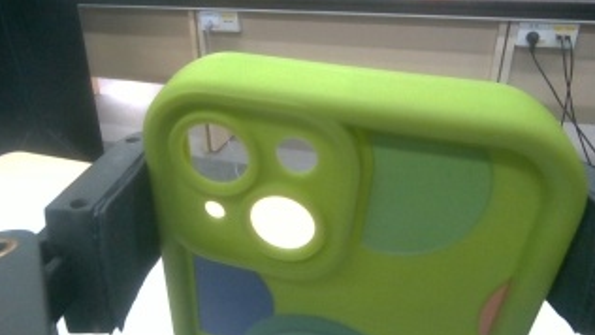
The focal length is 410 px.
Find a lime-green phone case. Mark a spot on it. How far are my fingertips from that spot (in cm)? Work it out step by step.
Where the fingertips would meet: pixel (322, 144), depth ≈ 11.2 cm
Lime-green phone case: pixel (390, 245), depth ≈ 7.6 cm
Forward = object depth - fingertip depth = 7.6 - 11.2 = -3.6 cm
Right of the fingertips ≈ 1.0 cm
Down from the fingertips ≈ 1.7 cm
Total distance = sqrt(forward^2 + right^2 + down^2) = sqrt((-3.6)^2 + 1.0^2 + 1.7^2) = 4.1 cm
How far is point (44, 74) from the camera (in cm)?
139.0
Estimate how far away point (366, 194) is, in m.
0.073
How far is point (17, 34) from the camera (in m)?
1.340
